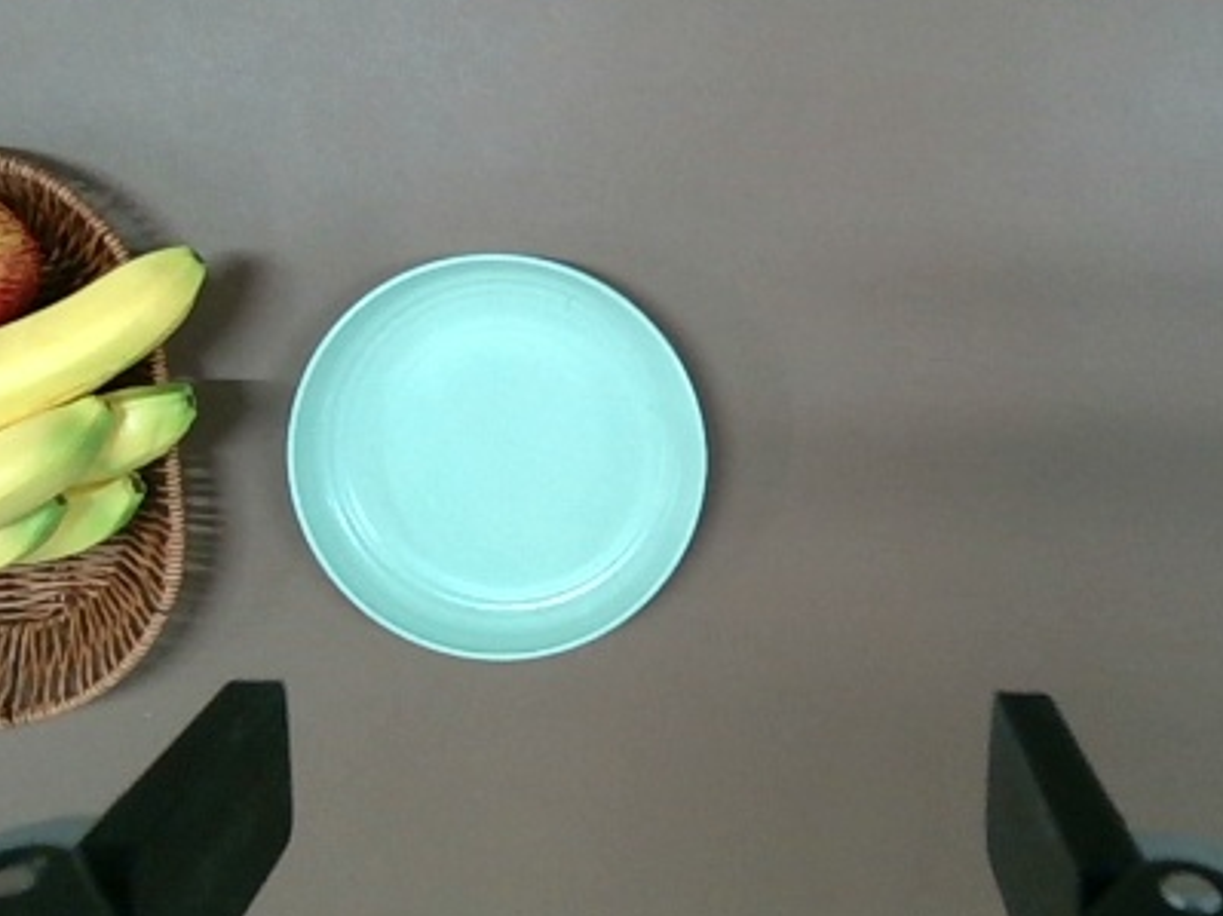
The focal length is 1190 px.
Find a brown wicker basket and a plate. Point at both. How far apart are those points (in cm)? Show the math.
Brown wicker basket: at (16, 647), depth ≈ 58.1 cm
Plate: at (501, 436), depth ≈ 58.2 cm
Gap across the image ≈ 26.2 cm
Depth gap = 58.2 - 58.1 = 0.1 cm
Total distance = √(gap across the image² + depth gap²) = √(26.2² + 0.1²) = 26.2 cm
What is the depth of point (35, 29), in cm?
55.4
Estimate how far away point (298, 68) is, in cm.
56.0
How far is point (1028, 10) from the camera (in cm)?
56.7
